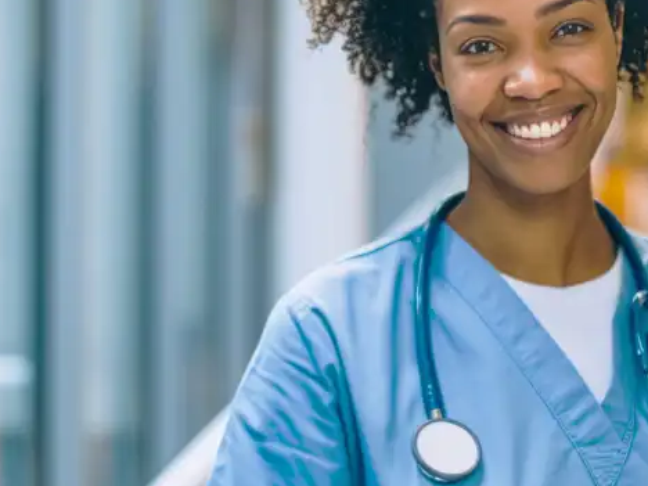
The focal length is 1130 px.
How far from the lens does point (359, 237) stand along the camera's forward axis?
10.4ft

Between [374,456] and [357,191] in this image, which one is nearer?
[374,456]

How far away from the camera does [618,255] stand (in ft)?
2.73

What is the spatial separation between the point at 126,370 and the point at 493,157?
182cm

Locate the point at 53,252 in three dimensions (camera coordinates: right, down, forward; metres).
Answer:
(-0.45, 0.02, 1.90)

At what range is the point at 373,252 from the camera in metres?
0.81

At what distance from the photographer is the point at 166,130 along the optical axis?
2.45 meters

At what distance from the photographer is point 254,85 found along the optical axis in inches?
119

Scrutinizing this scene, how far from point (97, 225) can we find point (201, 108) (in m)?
0.49

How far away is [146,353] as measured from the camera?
248 cm

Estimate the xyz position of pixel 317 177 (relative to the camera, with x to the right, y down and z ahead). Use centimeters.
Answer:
(-2, -18, 314)

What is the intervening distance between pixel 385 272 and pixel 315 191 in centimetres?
234

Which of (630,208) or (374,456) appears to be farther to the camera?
(630,208)

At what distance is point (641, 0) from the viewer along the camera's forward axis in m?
0.83

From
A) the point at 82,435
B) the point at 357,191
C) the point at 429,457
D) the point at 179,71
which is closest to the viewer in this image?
the point at 429,457

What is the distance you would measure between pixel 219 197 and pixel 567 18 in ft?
7.17

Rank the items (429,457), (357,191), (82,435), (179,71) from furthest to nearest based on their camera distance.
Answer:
(357,191), (179,71), (82,435), (429,457)

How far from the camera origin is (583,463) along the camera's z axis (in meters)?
0.73

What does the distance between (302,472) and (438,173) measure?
8.94ft

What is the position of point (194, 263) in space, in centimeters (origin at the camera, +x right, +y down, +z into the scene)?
(-31, 5, 277)

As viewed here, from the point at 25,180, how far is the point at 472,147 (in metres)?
1.32

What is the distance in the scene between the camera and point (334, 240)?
3107 mm
